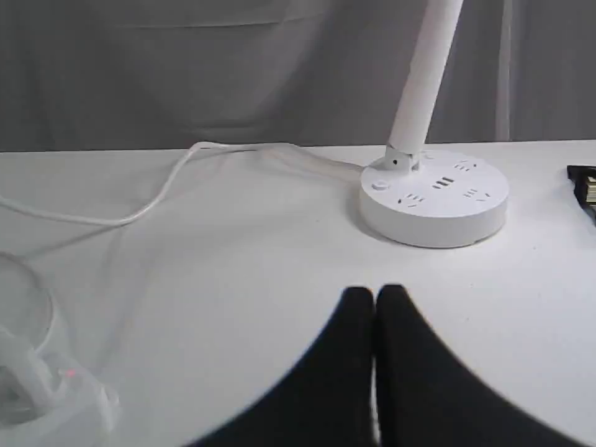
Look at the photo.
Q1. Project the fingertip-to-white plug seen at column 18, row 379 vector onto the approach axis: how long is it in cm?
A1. 13.7cm

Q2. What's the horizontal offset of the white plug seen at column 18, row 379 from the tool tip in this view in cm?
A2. 18.0cm left

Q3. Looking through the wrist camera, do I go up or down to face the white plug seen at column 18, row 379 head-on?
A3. down

